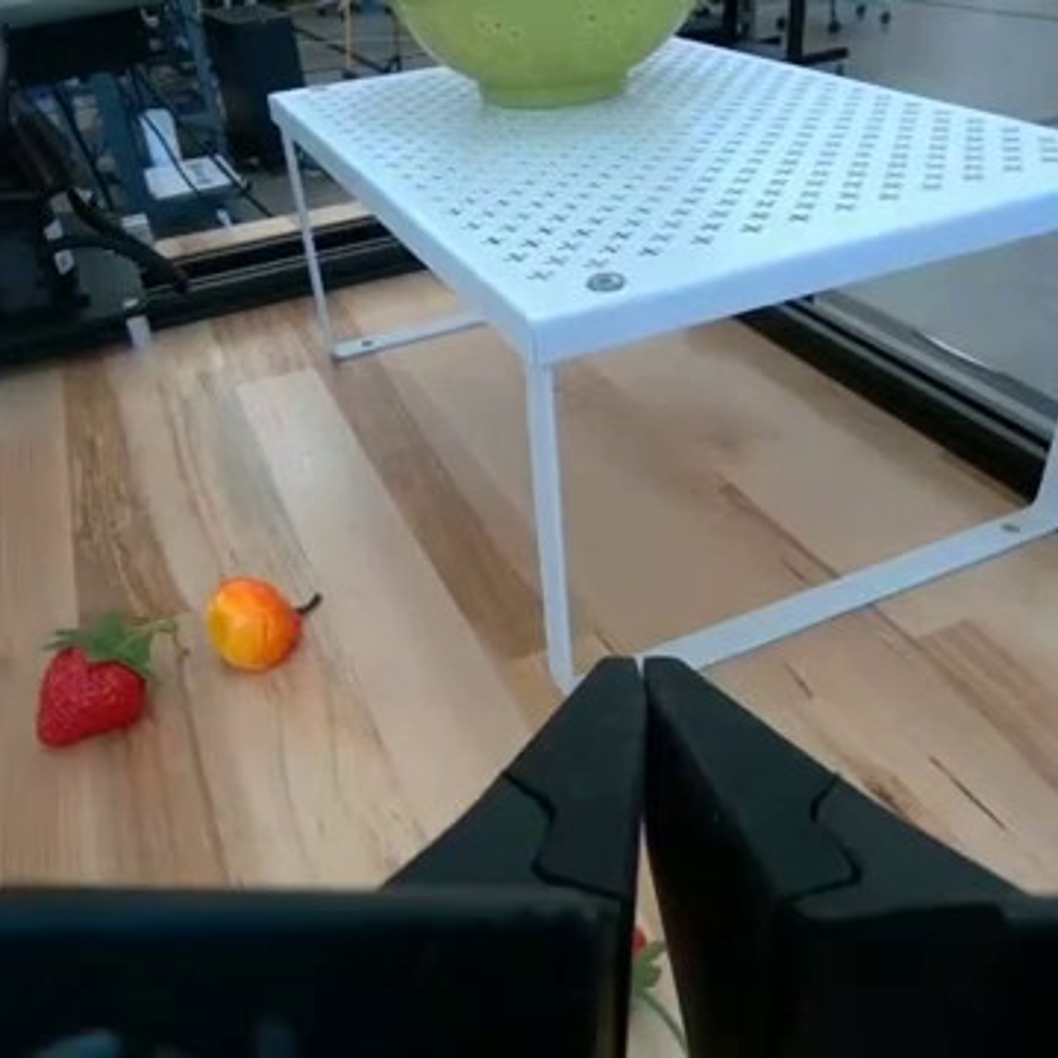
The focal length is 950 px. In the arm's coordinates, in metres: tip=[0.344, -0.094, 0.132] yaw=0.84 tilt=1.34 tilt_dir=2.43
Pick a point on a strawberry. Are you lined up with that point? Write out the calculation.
Strawberry: pixel (92, 692)
Going straight down, the gripper lands: below the picture
Gap right in the picture: about -0.168 m
Gap up in the picture: about 0.141 m
Picture right, in the arm's axes = (cos(yaw), sin(yaw)) = (cos(0.84), sin(0.84)) = (0.667, 0.745)
Picture up, in the arm's axes = (-sin(yaw), cos(yaw)) = (-0.745, 0.667)
Move = gap right * picture right + gap up * picture up = -0.168 * (0.667, 0.745) + 0.141 * (-0.745, 0.667) = (-0.217, -0.031) m
Target = tip + move = (0.344, -0.094) + (-0.217, -0.031) = (0.127, -0.125) m
Length of the move = sqrt((-0.217)^2 + (-0.031)^2) = 0.219 m
Lined up (within 0.02 m)? 0.219 >= 0.02, so no
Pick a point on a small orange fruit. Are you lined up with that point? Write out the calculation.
Small orange fruit: pixel (248, 624)
Going straight down, the gripper lands: below the picture
Gap right in the picture: about -0.125 m
Gap up in the picture: about 0.171 m
Picture right, in the arm's axes = (cos(yaw), sin(yaw)) = (cos(0.84), sin(0.84)) = (0.667, 0.745)
Picture up, in the arm's axes = (-sin(yaw), cos(yaw)) = (-0.745, 0.667)
Move = gap right * picture right + gap up * picture up = -0.125 * (0.667, 0.745) + 0.171 * (-0.745, 0.667) = (-0.211, 0.021) m
Target = tip + move = (0.344, -0.094) + (-0.211, 0.021) = (0.133, -0.073) m
Length of the move = sqrt((-0.211)^2 + 0.021^2) = 0.212 m
Lined up (within 0.02 m)? 0.212 >= 0.02, so no
